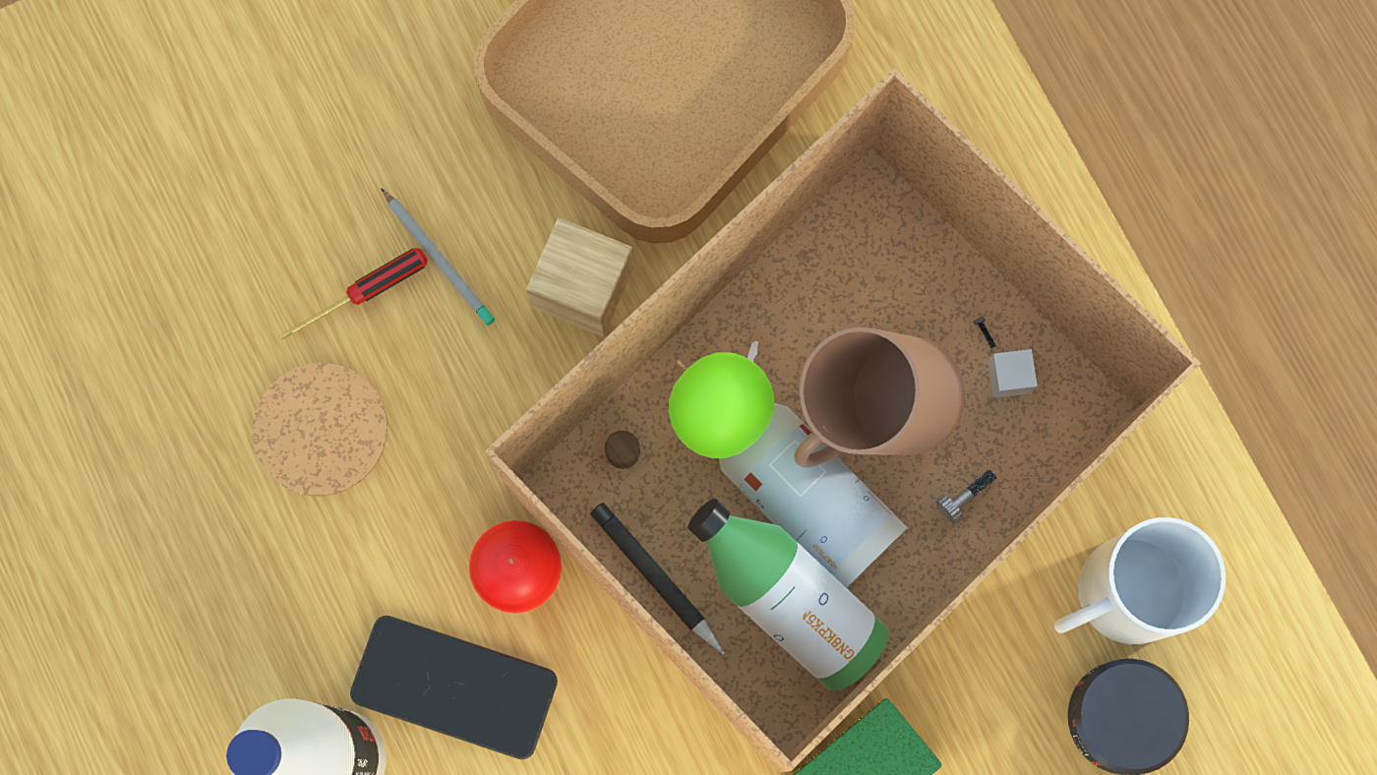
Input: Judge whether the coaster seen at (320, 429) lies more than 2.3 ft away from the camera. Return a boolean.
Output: true
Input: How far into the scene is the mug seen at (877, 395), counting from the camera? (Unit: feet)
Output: 4.9 ft
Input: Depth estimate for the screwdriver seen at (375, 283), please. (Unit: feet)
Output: 5.1 ft
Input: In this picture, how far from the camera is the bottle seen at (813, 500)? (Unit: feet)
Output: 4.8 ft
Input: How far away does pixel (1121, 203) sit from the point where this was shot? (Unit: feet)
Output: 7.5 ft
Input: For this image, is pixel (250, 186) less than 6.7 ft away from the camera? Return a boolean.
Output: true
